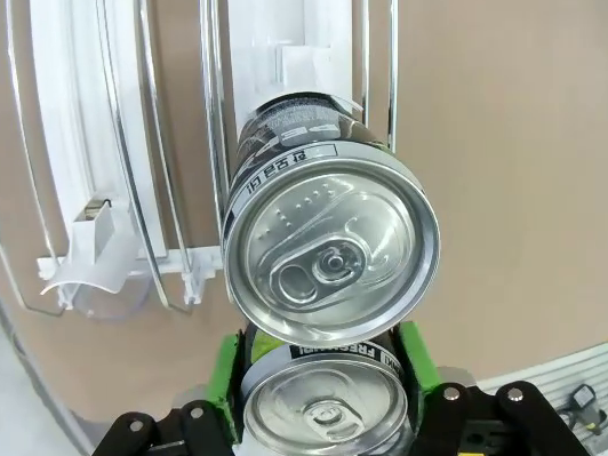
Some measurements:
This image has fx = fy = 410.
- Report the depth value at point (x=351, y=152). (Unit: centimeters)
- 9.5 cm
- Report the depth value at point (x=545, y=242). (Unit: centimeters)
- 28.8 cm
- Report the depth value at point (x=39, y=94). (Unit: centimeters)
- 20.0 cm
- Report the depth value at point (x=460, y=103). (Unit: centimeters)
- 23.4 cm
